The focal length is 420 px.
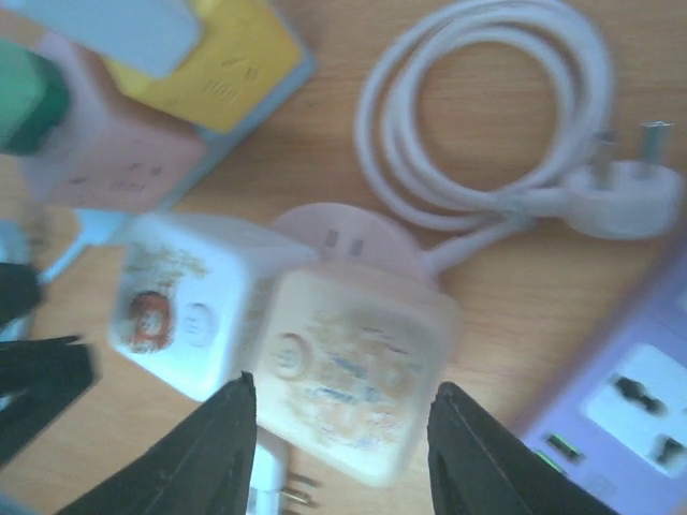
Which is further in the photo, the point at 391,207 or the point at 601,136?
the point at 391,207

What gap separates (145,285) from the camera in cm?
15.4

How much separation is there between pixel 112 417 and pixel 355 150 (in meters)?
0.24

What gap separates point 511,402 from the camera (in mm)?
189

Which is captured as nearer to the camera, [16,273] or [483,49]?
[16,273]

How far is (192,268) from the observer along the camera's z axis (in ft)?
0.48

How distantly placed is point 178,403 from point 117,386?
2.14 inches

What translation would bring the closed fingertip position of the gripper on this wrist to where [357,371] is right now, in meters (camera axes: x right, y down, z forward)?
(0.005, 0.001, 0.029)

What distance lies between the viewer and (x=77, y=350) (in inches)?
4.63

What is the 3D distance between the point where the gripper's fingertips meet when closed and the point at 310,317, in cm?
3.9

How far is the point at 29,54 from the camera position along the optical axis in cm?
16.4

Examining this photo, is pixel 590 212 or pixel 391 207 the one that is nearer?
pixel 590 212

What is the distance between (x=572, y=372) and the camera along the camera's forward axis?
16.3cm

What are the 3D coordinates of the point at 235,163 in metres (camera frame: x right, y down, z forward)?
(-0.061, -0.053, 0.247)

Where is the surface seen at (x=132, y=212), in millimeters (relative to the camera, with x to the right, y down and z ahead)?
(-115, -23, 232)

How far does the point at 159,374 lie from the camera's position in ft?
0.50

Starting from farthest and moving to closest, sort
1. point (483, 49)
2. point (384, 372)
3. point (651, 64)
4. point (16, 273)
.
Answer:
point (483, 49), point (651, 64), point (16, 273), point (384, 372)

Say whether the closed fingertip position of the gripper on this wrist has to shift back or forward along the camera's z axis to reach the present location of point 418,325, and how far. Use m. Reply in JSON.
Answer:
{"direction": "forward", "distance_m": 0.024}

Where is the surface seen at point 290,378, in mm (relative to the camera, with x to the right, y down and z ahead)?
(-16, 39, 133)

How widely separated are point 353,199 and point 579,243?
10.6cm

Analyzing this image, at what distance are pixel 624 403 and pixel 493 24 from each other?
0.16m

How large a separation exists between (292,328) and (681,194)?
0.525ft

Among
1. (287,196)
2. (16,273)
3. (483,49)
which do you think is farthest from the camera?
(287,196)

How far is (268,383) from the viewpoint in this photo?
13.6cm

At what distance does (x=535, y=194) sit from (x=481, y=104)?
55mm

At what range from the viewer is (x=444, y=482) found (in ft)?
0.28

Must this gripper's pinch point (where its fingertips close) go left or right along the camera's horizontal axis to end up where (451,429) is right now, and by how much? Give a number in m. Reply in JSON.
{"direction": "right", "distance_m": 0.020}
